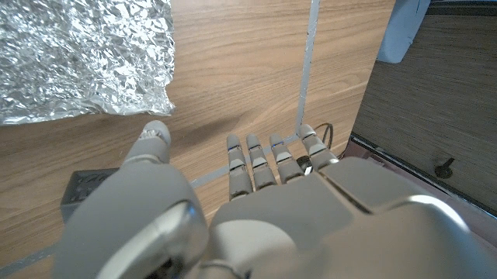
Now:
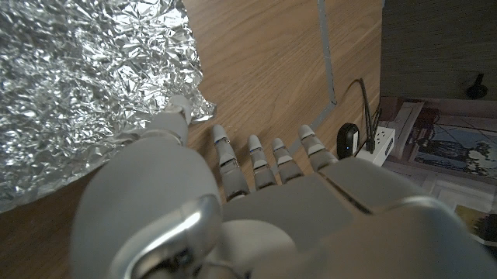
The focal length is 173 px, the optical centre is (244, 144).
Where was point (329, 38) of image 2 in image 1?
[309, 81]
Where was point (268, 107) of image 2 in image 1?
[232, 119]
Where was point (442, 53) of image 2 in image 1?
[430, 126]
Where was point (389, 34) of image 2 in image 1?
[395, 88]
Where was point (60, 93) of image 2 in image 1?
[43, 53]
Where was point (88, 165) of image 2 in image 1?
[52, 114]
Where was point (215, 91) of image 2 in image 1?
[185, 91]
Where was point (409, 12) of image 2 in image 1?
[419, 77]
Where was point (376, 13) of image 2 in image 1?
[363, 74]
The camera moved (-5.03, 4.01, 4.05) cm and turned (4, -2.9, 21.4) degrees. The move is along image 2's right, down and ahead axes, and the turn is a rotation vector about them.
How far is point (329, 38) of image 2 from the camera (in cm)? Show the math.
Same point in image 1: (309, 81)
Lens distortion: small, but non-square pixels can throw off triangulation
Estimated depth ≈ 30.6 cm
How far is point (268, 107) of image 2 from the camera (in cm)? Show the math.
Same point in image 1: (232, 119)
Lens distortion: small
Without the rotation = (232, 119) rotated by (-4, 2.9, -21.4) degrees = (235, 135)
Disparity in x = 235 - 268 = -33 px
Pixels from centre = 235 - 244 = -9 px
Depth = (focal length · move right - pixels from centre · move ahead) / disparity = (173 · (-5.03) - (-9) · 4.05) / (-33) = (-870.19 - (-36.45)) / (-33) = -833.74 / (-33) = 25.3 cm
